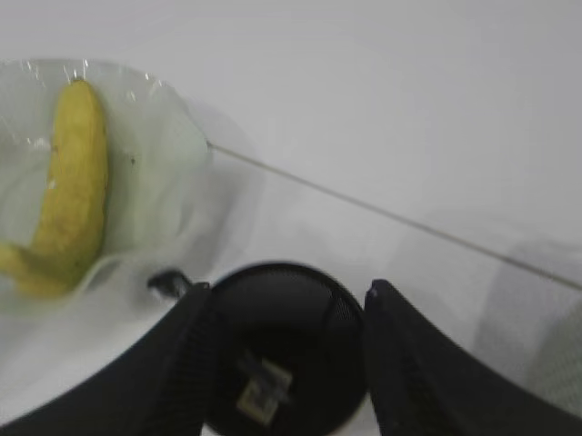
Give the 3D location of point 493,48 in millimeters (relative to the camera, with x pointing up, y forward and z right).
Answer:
(160, 471, 210)

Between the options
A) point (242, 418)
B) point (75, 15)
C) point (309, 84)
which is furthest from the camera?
point (75, 15)

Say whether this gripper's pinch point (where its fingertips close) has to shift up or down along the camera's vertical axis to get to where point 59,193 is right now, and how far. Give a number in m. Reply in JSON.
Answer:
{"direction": "up", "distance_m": 0.030}

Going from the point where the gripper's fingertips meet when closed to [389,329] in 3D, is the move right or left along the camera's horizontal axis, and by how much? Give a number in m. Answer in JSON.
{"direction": "right", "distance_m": 0.022}

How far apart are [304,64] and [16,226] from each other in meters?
0.288

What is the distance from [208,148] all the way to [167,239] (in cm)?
11.4

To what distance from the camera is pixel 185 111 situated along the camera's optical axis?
0.339m

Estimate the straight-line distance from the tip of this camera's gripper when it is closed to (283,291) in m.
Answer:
0.098

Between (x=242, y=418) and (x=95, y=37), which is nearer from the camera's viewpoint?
(x=242, y=418)

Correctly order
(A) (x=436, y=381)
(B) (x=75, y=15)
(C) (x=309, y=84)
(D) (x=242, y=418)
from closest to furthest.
(A) (x=436, y=381) → (D) (x=242, y=418) → (C) (x=309, y=84) → (B) (x=75, y=15)

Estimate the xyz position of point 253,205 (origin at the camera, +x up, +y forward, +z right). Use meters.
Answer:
(-0.004, 0.347, -0.031)

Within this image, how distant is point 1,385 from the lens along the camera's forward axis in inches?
10.55

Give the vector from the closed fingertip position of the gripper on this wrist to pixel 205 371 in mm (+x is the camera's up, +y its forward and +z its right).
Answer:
(-13, -19, -19)

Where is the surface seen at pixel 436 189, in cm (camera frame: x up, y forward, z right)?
(0.9, 36.1, 11.6)

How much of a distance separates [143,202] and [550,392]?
0.305m

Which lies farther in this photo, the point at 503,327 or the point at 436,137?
the point at 436,137

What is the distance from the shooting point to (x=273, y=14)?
0.492m

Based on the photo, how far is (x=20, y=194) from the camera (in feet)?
1.118

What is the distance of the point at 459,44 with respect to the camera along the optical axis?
1.551ft

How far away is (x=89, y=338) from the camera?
28.5cm

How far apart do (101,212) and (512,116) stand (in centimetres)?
36.0

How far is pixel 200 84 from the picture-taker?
1.386 feet

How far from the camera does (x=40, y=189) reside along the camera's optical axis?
34.4cm

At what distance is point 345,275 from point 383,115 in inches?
6.56

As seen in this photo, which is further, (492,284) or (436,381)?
(492,284)

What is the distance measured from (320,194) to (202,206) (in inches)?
3.65

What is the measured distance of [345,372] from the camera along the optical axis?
0.634 feet
